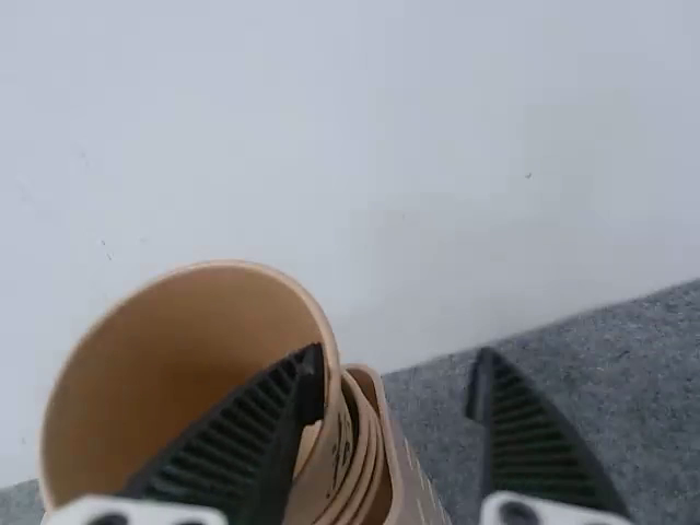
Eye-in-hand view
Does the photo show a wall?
Yes
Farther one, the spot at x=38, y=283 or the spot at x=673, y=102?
The spot at x=38, y=283 is the more distant one.
